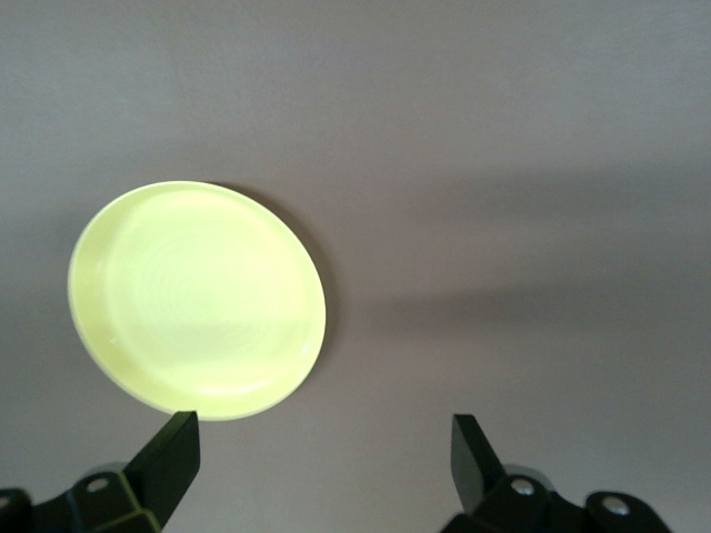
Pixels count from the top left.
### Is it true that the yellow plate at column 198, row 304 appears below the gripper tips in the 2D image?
no

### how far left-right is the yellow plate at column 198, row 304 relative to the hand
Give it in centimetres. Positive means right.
-10.5

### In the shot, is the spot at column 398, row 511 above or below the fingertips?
below

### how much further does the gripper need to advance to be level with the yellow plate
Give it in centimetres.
15.5

